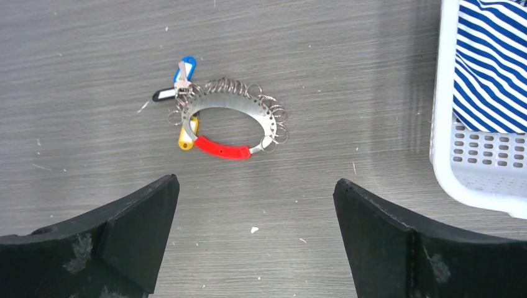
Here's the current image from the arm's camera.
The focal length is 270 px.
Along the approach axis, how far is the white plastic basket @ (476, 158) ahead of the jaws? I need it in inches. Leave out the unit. 4.5
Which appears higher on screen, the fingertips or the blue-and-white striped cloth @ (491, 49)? The blue-and-white striped cloth @ (491, 49).
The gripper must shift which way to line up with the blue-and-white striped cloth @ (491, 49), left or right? right
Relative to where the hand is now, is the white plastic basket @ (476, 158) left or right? right
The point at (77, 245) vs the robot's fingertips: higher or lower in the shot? Lower.
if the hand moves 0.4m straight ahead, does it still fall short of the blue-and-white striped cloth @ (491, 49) No.
